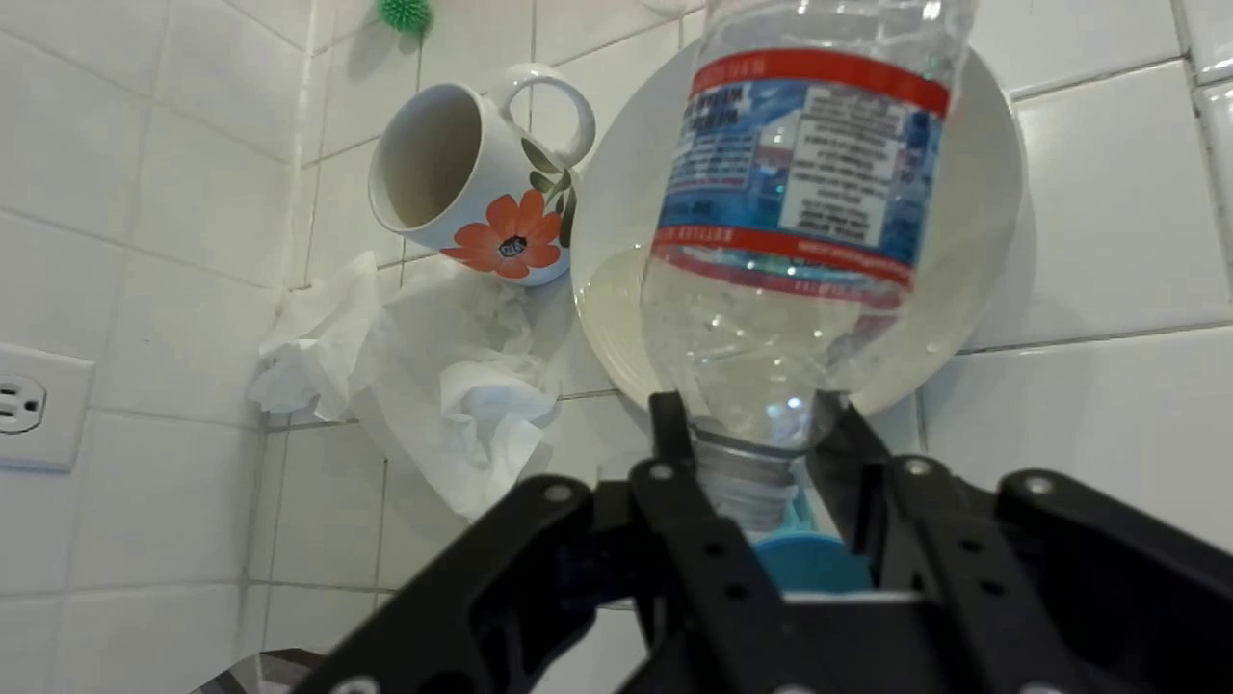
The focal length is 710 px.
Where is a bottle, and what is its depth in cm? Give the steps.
Location: (785, 249)
Edge pixels: (659, 218), (911, 276)
Span in pixels = √((911 - 659)² + (276 - 218)²) = 259 px
Real span ≈ 5.3 cm
Depth = focal length × real span / span in pixels = 710 × 5.3 / 259 = 14.5 cm
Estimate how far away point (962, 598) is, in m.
0.087
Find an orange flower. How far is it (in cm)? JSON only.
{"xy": [507, 247], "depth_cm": 37.5}
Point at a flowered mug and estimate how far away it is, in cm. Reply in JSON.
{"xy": [473, 194], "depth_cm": 33.9}
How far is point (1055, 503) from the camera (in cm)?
11.4
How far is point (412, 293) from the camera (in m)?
0.434
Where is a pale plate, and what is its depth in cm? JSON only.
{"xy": [978, 205], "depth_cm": 28.4}
